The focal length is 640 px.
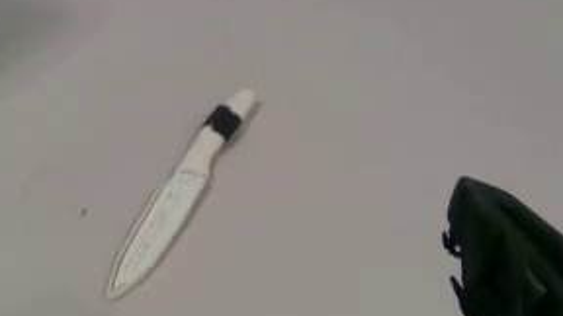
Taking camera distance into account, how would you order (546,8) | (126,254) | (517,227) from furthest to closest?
1. (546,8)
2. (126,254)
3. (517,227)

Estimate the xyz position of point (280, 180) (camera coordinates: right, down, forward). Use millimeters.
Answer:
(-3, 16, 442)

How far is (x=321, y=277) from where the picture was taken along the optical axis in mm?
391

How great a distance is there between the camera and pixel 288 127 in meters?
0.476

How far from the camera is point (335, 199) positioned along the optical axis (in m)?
0.434

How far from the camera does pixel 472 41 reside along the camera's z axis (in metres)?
0.563

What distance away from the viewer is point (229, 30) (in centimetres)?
55.0

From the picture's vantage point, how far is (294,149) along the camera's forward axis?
0.463 metres

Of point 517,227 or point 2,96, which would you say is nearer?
point 517,227

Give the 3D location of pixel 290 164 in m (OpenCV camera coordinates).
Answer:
(0.004, 0.006, 0.452)

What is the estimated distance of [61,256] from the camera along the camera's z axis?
38.2 cm

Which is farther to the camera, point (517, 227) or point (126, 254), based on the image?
point (126, 254)

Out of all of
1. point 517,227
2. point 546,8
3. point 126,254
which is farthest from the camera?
point 546,8

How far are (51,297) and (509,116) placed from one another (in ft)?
1.154

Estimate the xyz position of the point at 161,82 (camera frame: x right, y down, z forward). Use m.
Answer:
(-0.096, -0.058, 0.498)

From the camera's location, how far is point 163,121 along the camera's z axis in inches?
18.49

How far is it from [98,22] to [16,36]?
71mm

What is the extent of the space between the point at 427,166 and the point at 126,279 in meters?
0.221

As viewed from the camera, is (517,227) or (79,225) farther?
(79,225)

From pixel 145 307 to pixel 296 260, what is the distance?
0.097 meters

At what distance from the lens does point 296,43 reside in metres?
0.543

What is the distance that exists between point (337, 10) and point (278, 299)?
0.294m

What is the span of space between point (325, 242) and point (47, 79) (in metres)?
0.256
